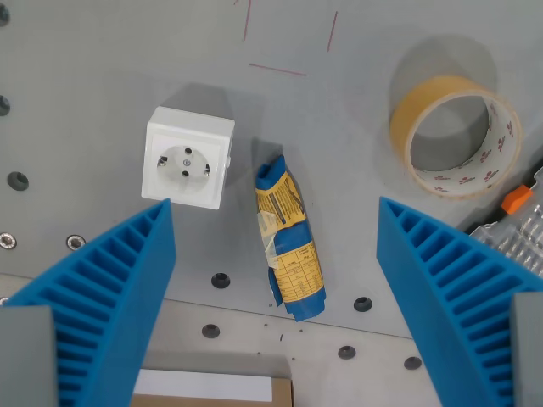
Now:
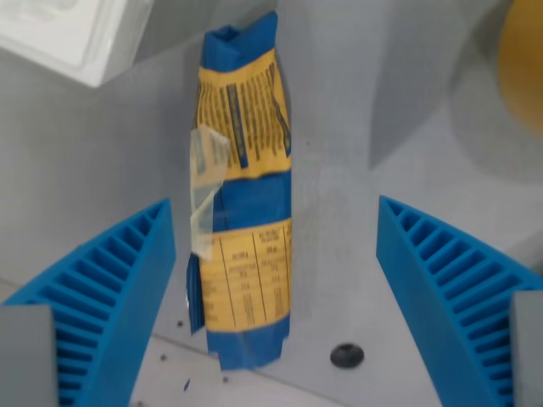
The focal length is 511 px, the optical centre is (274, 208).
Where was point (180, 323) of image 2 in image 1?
[270, 305]
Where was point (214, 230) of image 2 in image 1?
[277, 254]
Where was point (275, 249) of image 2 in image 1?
[308, 256]
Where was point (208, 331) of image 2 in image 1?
[285, 303]
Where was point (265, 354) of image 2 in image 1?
[316, 309]
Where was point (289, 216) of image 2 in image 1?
[311, 240]
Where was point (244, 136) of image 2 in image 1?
[281, 210]
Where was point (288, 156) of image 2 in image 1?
[303, 213]
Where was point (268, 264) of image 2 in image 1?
[306, 264]
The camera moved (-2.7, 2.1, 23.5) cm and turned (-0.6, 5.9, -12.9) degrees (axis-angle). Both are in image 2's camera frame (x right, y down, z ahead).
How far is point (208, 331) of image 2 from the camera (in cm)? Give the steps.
In image 1: (285, 303)
Lens distortion: small
Without the rotation = (285, 303) rotated by (0.6, -5.9, 12.9) degrees = (212, 292)
Shift in y = 292 - 331 = -39 px
Pixels from centre = 292 - 208 = 84 px
Depth = (focal length * move down - pixels from centre * move ahead) / shift = (511 * 2.1 - 84 * 23.5) / (-39) = (1073.1 - 1974) / (-39) = -900.9 / (-39) = 23.1 cm
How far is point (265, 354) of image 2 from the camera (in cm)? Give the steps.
In image 1: (316, 309)
Lens distortion: small
Without the rotation = (316, 309) rotated by (0.6, -5.9, 12.9) degrees = (241, 304)
Shift in y = 304 - 354 = -50 px
Pixels from centre = 304 - 208 = 96 px
Depth = (focal length * move down - pixels from centre * move ahead) / shift = (511 * 2.1 - 96 * 23.5) / (-50) = (1073.1 - 2256) / (-50) = -1182.9 / (-50) = 23.7 cm
